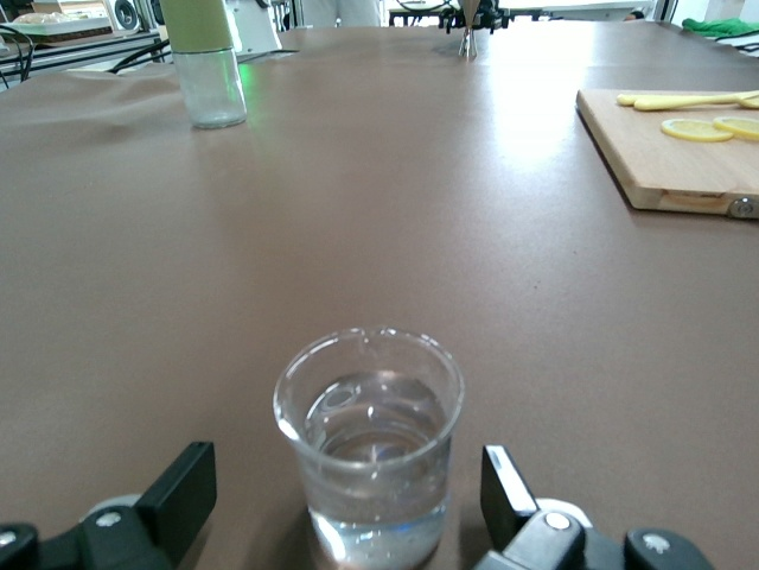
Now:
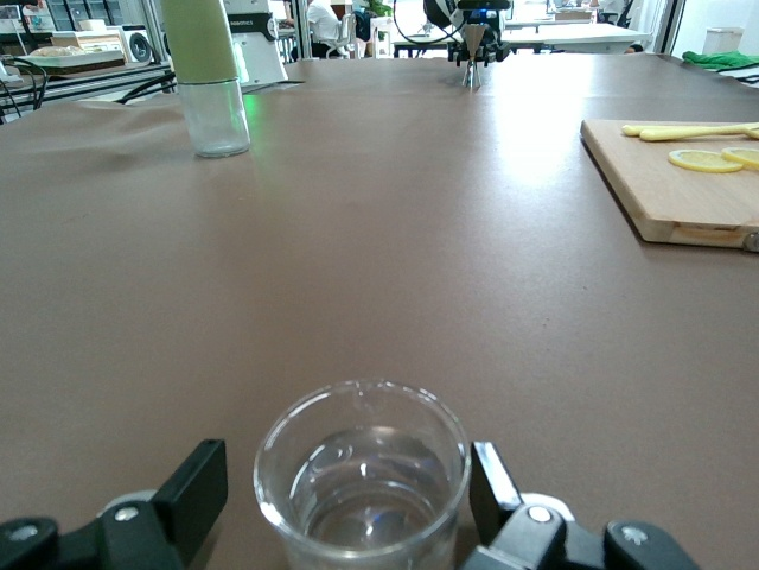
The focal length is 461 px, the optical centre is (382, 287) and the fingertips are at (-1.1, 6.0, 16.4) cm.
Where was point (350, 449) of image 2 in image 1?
[358, 390]
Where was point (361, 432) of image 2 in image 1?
[366, 376]
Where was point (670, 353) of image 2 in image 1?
[654, 312]
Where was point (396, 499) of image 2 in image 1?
[397, 436]
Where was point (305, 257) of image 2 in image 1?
[304, 225]
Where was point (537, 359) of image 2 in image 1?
[528, 318]
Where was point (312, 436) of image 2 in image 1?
[323, 377]
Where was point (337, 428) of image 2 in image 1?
[345, 371]
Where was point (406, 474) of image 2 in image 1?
[406, 415]
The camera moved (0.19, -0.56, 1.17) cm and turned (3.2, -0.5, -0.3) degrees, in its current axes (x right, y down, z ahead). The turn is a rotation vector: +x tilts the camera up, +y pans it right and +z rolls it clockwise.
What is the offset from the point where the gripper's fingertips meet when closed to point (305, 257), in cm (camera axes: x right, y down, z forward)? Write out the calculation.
Same point in image 1: (304, 225)
Lens distortion: small
With the camera's turn undone = (304, 225) rotated by (-3.2, 0.5, 0.3) degrees = (309, 251)
Disparity in y = 251 - 257 = -6 px, too small to triangulate
Depth by eye ≈ 31.8 cm
Right of the camera = (x - centre x) × depth / focal length = (305 - 382) × 31.8 / 461 = -5.3 cm
Down from the camera = (y - centre y) × depth / focal length = (257 - 287) × 31.8 / 461 = -2.1 cm
Offset = (right, down, depth) - fingertips = (-5.3, -2.1, 31.8) - (-1.1, 6.0, 16.4) = (-4.2, -8.1, 15.4) cm
Between the fingers? no
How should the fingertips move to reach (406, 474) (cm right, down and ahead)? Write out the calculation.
Same point in image 1: (406, 415)
Lens distortion: small
With the camera's turn undone = (406, 415) rotated by (-3.2, 0.5, 0.3) degrees = (410, 443)
Disparity in y = 443 - 474 = -31 px
Pixels from centre = 443 - 287 = 156 px
Depth = (focal length × move down - pixels from centre × move ahead) / disparity = (461 × (-0.56) - 156 × 1.17) / (-31) = (-258.16 - 182.52) / (-31) = -440.68 / (-31) = 14.2 cm
Right of the camera = (x - centre x) × depth / focal length = (406 - 382) × 14.2 / 461 = 0.7 cm
Down from the camera = (y - centre y) × depth / focal length = (474 - 287) × 14.2 / 461 = 5.8 cm
Offset = (right, down, depth) - fingertips = (0.7, 5.8, 14.2) - (-1.1, 6.0, 16.4) = (1.8, -0.2, -2.2) cm
Between the fingers? yes
